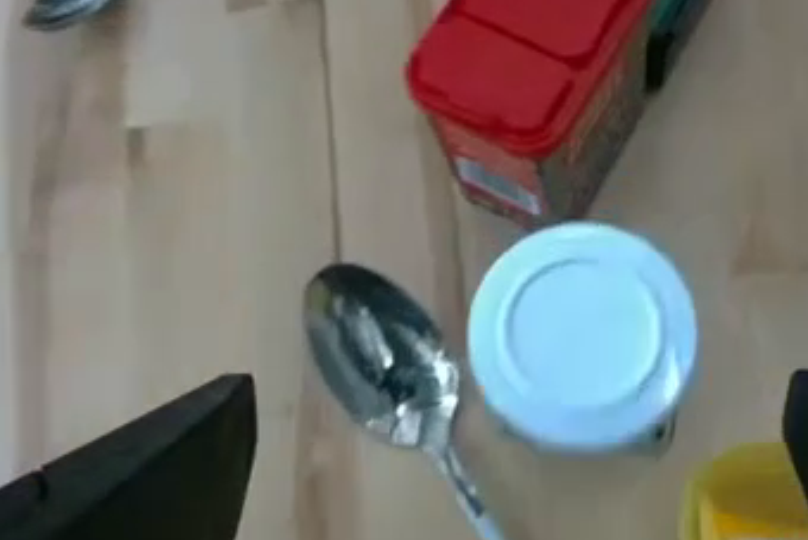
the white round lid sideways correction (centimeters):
right 1.4
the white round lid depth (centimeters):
15.0
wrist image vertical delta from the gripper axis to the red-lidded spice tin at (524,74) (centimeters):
up 3.5
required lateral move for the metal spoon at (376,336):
left
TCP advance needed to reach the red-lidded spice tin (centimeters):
10.3
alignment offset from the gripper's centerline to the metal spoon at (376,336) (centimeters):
left 3.5 and down 4.7
